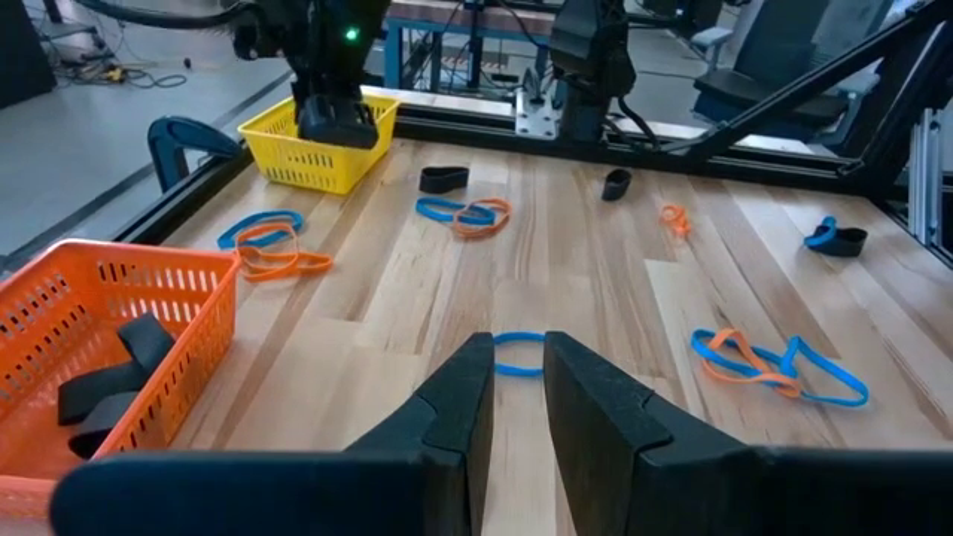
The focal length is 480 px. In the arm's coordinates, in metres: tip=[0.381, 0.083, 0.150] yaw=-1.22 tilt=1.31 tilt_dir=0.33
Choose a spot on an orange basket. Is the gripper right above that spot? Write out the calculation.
Orange basket: pixel (94, 283)
Where the gripper would land: below the image
Error right in the image: about -0.247 m
Error up in the image: about 0.164 m
Image right, in the arm's axes = (cos(yaw), sin(yaw)) = (cos(-1.22), sin(-1.22)) = (0.344, -0.939)
Image up, in the arm's axes = (-sin(yaw), cos(yaw)) = (0.939, 0.344)
Move = error right * image right + error up * image up = -0.247 * (0.344, -0.939) + 0.164 * (0.939, 0.344) = (0.069, 0.288) m
Goal = tip + move = (0.381, 0.083) + (0.069, 0.288) = (0.450, 0.371) m
Distance to move = sqrt(0.069^2 + 0.288^2) = 0.296 m
Lined up (within 0.02 m)? 0.296 >= 0.02, so no
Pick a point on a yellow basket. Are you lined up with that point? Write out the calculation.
Yellow basket: pixel (300, 163)
Where the gripper would land: below the image
Error right in the image: about -0.176 m
Error up in the image: about 0.358 m
Image right, in the arm's axes = (cos(yaw), sin(yaw)) = (cos(-1.22), sin(-1.22)) = (0.344, -0.939)
Image up, in the arm's axes = (-sin(yaw), cos(yaw)) = (0.939, 0.344)
Move = error right * image right + error up * image up = -0.176 * (0.344, -0.939) + 0.358 * (0.939, 0.344) = (0.276, 0.288) m
Goal = tip + move = (0.381, 0.083) + (0.276, 0.288) = (0.657, 0.371) m
Distance to move = sqrt(0.276^2 + 0.288^2) = 0.399 m
Lined up (within 0.02 m)? 0.399 >= 0.02, so no
